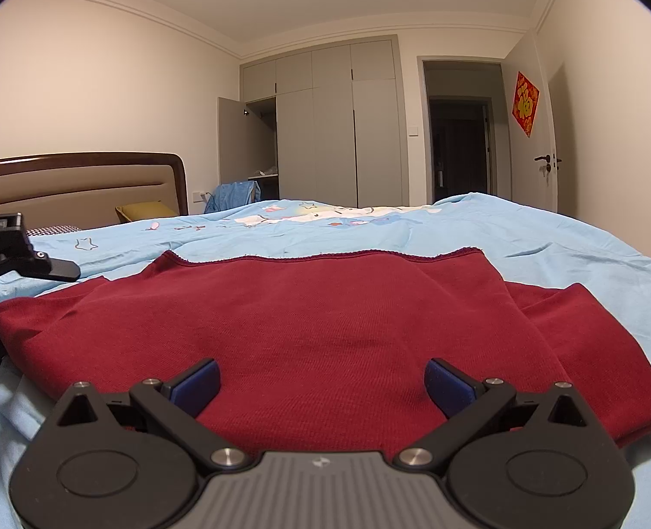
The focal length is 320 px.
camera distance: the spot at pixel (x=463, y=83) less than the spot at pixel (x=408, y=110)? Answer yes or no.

No.

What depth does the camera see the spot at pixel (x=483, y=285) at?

0.238 metres.

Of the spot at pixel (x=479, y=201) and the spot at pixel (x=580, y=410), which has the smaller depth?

The spot at pixel (x=580, y=410).

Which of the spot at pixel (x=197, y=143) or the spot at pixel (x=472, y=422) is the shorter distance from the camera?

The spot at pixel (x=472, y=422).

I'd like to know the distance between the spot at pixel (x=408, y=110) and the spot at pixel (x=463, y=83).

1.446 metres.

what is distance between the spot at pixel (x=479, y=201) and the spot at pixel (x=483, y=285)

1.055 metres.

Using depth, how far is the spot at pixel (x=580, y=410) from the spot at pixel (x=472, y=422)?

0.035 metres.

